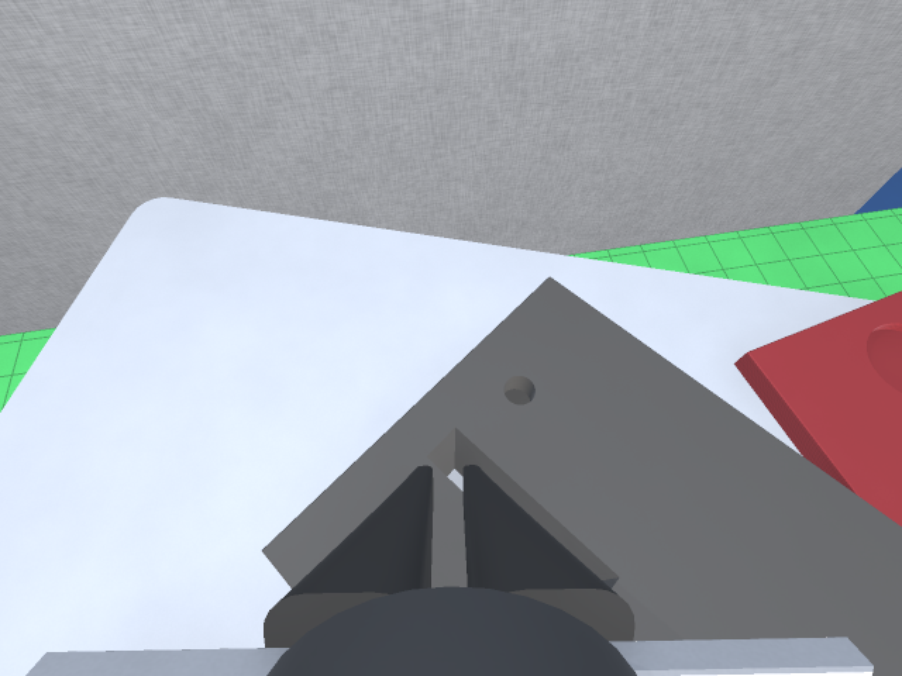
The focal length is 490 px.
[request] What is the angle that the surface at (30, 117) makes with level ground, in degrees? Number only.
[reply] 90
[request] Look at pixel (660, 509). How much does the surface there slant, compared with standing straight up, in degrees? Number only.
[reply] 90
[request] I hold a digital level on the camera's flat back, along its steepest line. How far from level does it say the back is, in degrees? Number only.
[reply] 29
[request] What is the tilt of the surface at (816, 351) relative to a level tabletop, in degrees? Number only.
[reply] 0
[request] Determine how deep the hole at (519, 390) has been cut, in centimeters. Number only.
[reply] 1.3
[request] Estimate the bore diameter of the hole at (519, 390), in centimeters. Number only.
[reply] 1.2
